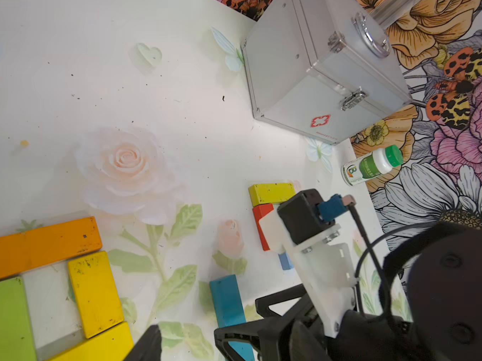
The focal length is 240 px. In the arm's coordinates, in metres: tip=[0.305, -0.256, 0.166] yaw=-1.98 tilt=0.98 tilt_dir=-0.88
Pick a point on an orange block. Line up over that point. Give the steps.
Orange block: pixel (27, 250)
Spot straight below the gripper: (130, 318)
Error right in the image ≈ -0.086 m
Error up in the image ≈ 0.049 m
Image right, in the arm's axes = (cos(yaw), sin(yaw)) = (cos(-1.98), sin(-1.98)) = (-0.398, -0.917)
Image up, in the arm's axes = (-sin(yaw), cos(yaw)) = (0.917, -0.398)
Move = error right × image right + error up × image up = -0.086 × (-0.398, -0.917) + 0.049 × (0.917, -0.398) = (0.079, 0.059) m
Goal = tip + move = (0.305, -0.256) + (0.079, 0.059) = (0.384, -0.197) m
Length of the move = √(0.079² + 0.059²) = 0.099 m
Lined up to begin with (within 0.02 m)? 0.099 ≥ 0.02, so no
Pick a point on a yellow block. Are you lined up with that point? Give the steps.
Yellow block: pixel (95, 292)
Spot straight below the gripper: (130, 318)
Error right in the image ≈ -0.034 m
Error up in the image ≈ 0.021 m
Image right, in the arm's axes = (cos(yaw), sin(yaw)) = (cos(-1.98), sin(-1.98)) = (-0.398, -0.917)
Image up, in the arm's axes = (-sin(yaw), cos(yaw)) = (0.917, -0.398)
Move = error right × image right + error up × image up = -0.034 × (-0.398, -0.917) + 0.021 × (0.917, -0.398) = (0.033, 0.023) m
Goal = tip + move = (0.305, -0.256) + (0.033, 0.023) = (0.338, -0.233) m
Length of the move = √(0.033² + 0.023²) = 0.040 m
Lined up (within 0.02 m)? 0.040 ≥ 0.02, so no
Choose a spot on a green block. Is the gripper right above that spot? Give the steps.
Green block: pixel (0, 332)
Spot straight below the gripper: (130, 318)
Error right in the image ≈ -0.088 m
Error up in the image ≈ -0.005 m
Image right, in the arm's axes = (cos(yaw), sin(yaw)) = (cos(-1.98), sin(-1.98)) = (-0.398, -0.917)
Image up, in the arm's axes = (-sin(yaw), cos(yaw)) = (0.917, -0.398)
Move = error right × image right + error up × image up = -0.088 × (-0.398, -0.917) + (-0.005) × (0.917, -0.398) = (0.030, 0.083) m
Goal = tip + move = (0.305, -0.256) + (0.030, 0.083) = (0.335, -0.173) m
Length of the move = √(0.030² + 0.083²) = 0.088 m
Lined up (within 0.02 m)? 0.088 ≥ 0.02, so no
